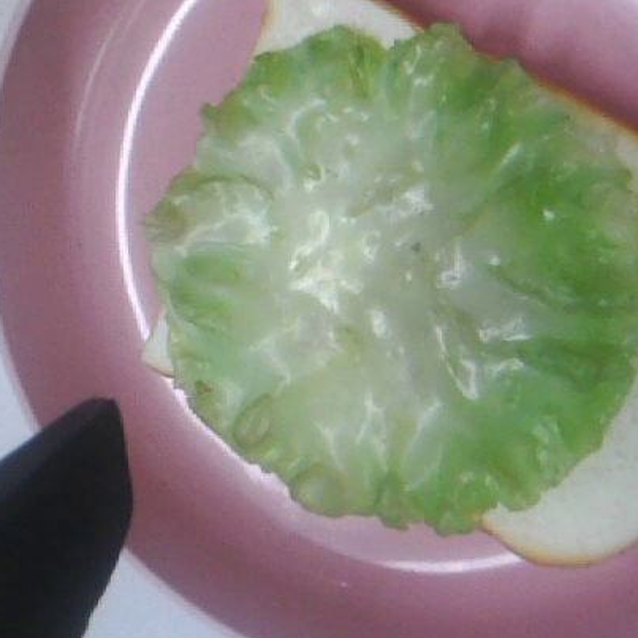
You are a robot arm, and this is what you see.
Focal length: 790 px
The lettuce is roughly eleven centimetres across.
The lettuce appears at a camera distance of seventeen centimetres.
